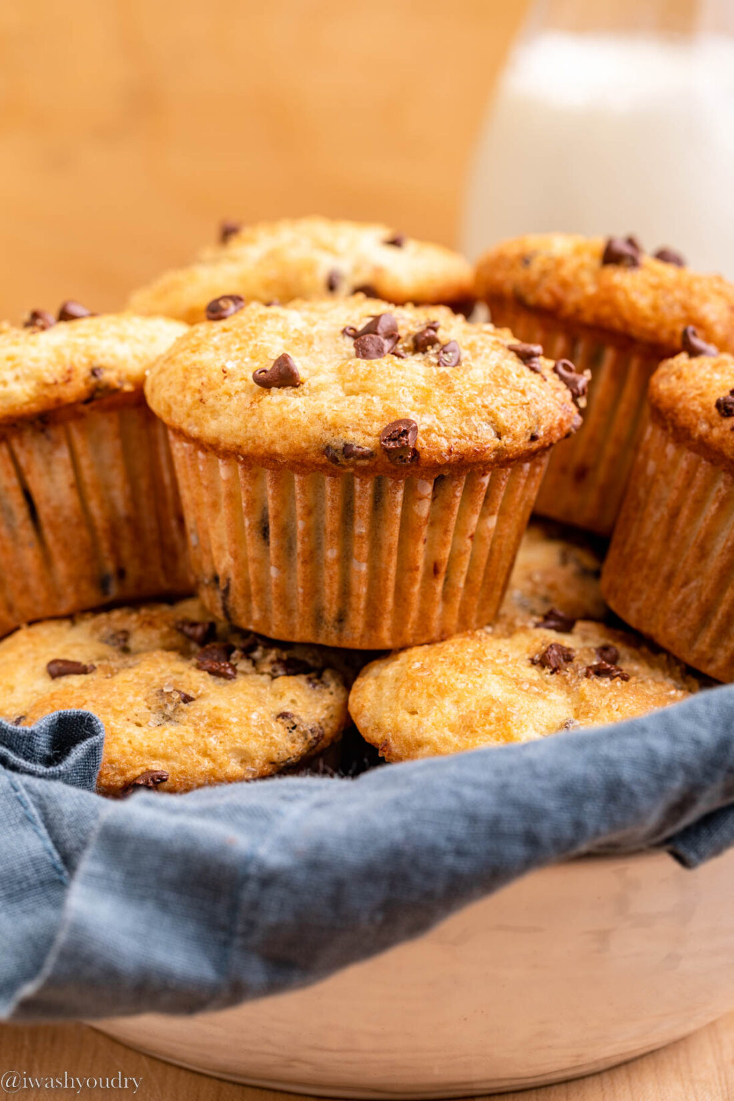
- What's the camera's distance to the chocolate chip muffin at pixel column 354, row 464?
a) 154mm b) 269mm c) 88mm
- b) 269mm
- What's the camera's distance to pixel column 85, row 893?
a) 219mm b) 135mm
- a) 219mm
- What's the camera's distance to the paper muffin liner at pixel column 352, row 548?
a) 287mm b) 617mm c) 134mm
- a) 287mm
- What's the camera's distance to the muffin top at pixel column 360, row 388?
a) 272mm b) 126mm
- a) 272mm
- What's the camera's distance to pixel column 585, row 743?
a) 226mm b) 115mm
- a) 226mm
- What's the camera's distance to pixel column 526, row 584?
a) 493mm b) 202mm c) 315mm d) 771mm
- c) 315mm
- How far is pixel column 628, row 931 from where the picture was taken?
a) 239mm b) 55mm c) 115mm d) 26mm
- a) 239mm
- Taking depth into account, what's the distance between the muffin top at pixel column 360, row 388 and the chocolate chip muffin at pixel column 354, row 464?
a) 14mm b) 104mm c) 53mm d) 27mm
- a) 14mm
